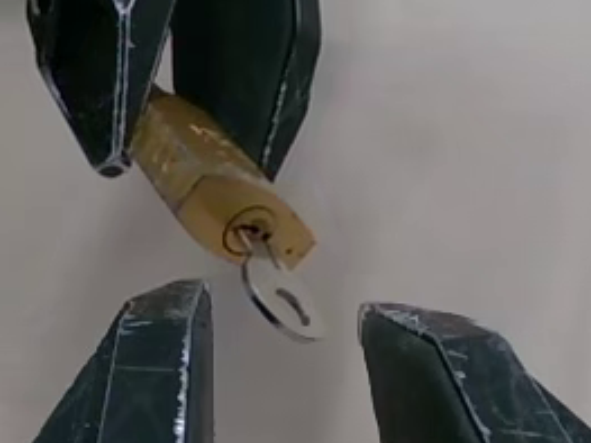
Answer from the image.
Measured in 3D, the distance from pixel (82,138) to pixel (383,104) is 6.6 inches.
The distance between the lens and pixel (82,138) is 4.8 inches.
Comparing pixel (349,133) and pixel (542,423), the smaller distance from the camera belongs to pixel (542,423).
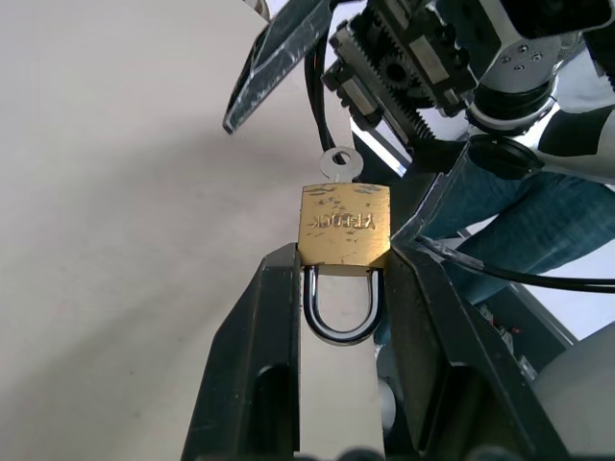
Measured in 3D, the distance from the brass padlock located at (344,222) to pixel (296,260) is 0.7 inches.
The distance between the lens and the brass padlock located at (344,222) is 3.8 inches.
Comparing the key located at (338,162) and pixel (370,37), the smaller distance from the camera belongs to the key located at (338,162).
